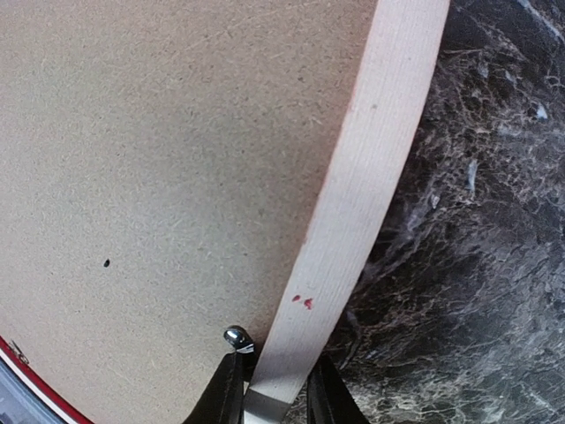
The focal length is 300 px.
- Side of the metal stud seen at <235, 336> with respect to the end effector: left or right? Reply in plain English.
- In the photo, the metal stud seen at <235, 336> is found to the left of the gripper.
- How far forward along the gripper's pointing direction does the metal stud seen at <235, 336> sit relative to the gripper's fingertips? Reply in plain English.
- The gripper's remaining advance to be level with the metal stud seen at <235, 336> is 6 mm.
